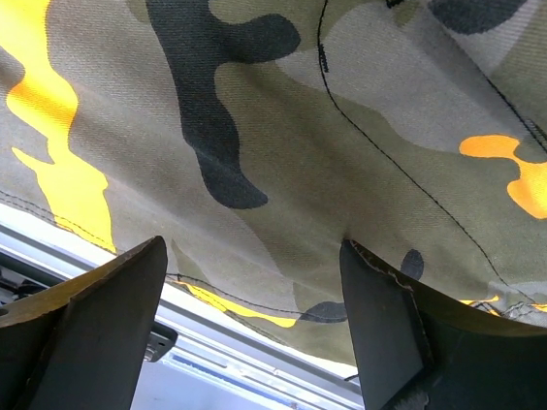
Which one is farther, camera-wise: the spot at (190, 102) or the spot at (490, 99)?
spot at (190, 102)
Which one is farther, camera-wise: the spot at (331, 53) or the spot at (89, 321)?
spot at (331, 53)
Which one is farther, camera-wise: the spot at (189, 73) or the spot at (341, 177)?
spot at (341, 177)
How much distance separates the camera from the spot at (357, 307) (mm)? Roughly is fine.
121
